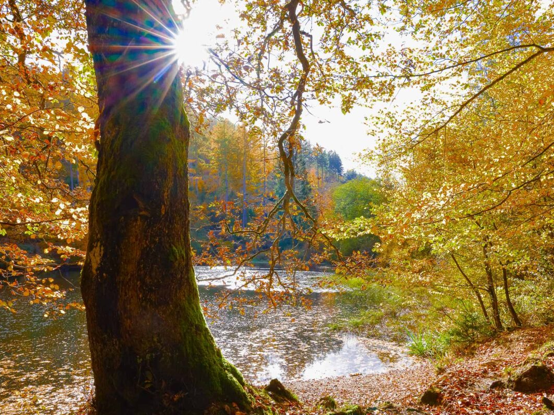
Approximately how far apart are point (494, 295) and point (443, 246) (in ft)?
11.4

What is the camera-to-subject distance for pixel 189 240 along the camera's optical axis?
10.6 feet

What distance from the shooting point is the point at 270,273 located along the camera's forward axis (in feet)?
18.1

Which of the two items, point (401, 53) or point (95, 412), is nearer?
point (95, 412)

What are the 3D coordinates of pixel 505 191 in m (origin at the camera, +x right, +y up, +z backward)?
(3.10, 0.21, -4.67)

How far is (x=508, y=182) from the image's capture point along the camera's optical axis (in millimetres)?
4769

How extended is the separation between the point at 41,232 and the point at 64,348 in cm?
584

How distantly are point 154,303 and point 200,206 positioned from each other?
263 cm

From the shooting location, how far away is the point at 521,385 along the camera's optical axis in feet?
13.6

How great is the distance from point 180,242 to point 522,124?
6393 mm

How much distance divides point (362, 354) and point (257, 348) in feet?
10.7

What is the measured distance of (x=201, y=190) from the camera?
39152 millimetres

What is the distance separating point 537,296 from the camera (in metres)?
8.18

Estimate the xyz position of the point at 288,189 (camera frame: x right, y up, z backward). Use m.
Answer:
(0.17, 0.27, -5.04)

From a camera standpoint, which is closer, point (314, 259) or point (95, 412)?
point (95, 412)

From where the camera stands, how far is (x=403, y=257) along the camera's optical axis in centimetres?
1040

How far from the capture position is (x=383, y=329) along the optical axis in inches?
514

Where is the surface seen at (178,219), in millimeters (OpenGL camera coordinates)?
(-892, -110, -3054)

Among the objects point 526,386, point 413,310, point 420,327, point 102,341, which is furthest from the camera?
point 413,310

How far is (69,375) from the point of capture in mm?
8272

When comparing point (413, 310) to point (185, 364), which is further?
point (413, 310)

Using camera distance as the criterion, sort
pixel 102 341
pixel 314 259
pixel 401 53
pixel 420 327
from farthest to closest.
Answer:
pixel 420 327 → pixel 314 259 → pixel 401 53 → pixel 102 341

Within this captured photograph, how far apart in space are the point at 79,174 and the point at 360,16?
30293mm
